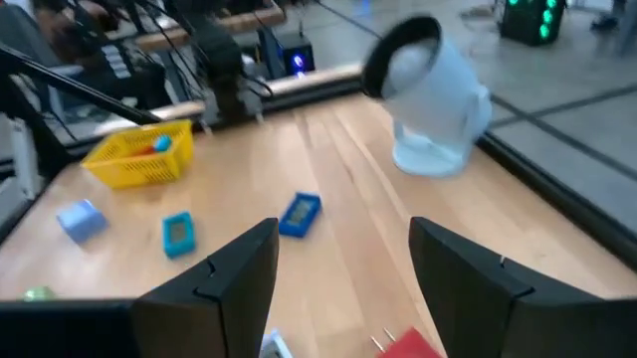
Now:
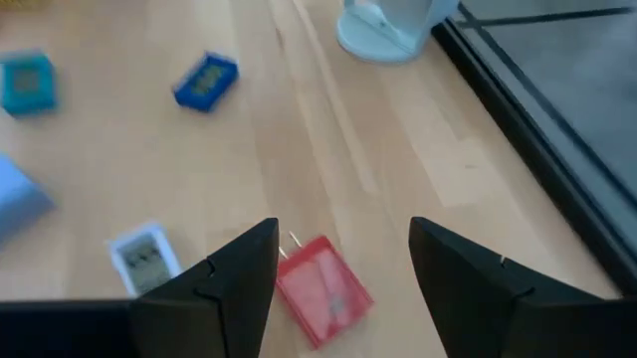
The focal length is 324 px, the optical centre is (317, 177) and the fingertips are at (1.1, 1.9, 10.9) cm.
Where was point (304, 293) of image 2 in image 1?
out of view
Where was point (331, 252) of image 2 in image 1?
[423, 343]
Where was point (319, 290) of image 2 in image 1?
out of view
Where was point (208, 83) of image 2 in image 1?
[300, 214]
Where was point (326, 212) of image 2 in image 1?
[411, 306]
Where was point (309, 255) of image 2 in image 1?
[402, 347]
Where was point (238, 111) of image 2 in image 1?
[326, 233]
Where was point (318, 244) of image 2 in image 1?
[410, 337]
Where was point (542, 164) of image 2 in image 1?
[627, 250]
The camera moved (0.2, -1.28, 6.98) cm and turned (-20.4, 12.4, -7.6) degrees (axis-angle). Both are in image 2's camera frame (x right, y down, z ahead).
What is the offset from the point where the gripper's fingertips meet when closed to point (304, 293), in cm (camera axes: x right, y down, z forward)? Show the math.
Same point in image 1: out of view, so can't triangulate
Depth: about 20.1 cm
Right of the camera = (x - centre x) * depth / focal length = (304 - 317) * 20.1 / 324 = -0.8 cm
Down from the camera = (y - centre y) * depth / focal length = (293 - 177) * 20.1 / 324 = 7.2 cm
From the fingertips = (right, down, depth) - fingertips = (-0.8, 7.2, 20.1) - (1.1, 1.9, 10.9) = (-1.9, 5.3, 9.2) cm
Is that point where the fingertips would close? no
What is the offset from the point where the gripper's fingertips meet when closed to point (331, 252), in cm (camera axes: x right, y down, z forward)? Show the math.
Same point in image 1: (423, 343)
Lens distortion: small
With the camera's turn undone = (423, 343) rotated by (20.4, -12.4, 7.6) degrees = (330, 218)
Shift in y = 218 - 252 = -34 px
Pixels from centre = 218 - 177 = 41 px
Depth = (focal length * move down - pixels from centre * move ahead) / shift = (324 * (-1.28) - 41 * 6.98) / (-34) = (-414.72 - 286.18) / (-34) = -700.9 / (-34) = 20.6 cm
Right of the camera = (x - centre x) * depth / focal length = (331 - 317) * 20.6 / 324 = 0.9 cm
Down from the camera = (y - centre y) * depth / focal length = (252 - 177) * 20.6 / 324 = 4.8 cm
From the fingertips = (right, down, depth) - fingertips = (0.9, 4.8, 20.6) - (1.1, 1.9, 10.9) = (-0.2, 2.9, 9.7) cm
Is that point where the fingertips would close? no
